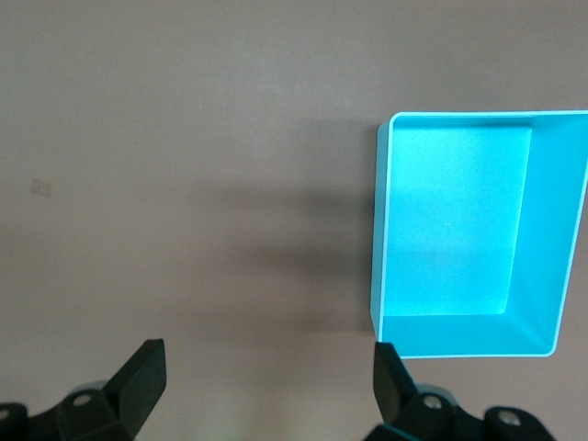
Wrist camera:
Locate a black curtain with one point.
This photo doesn't show any black curtain.
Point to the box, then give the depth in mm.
[378, 231], 485 mm
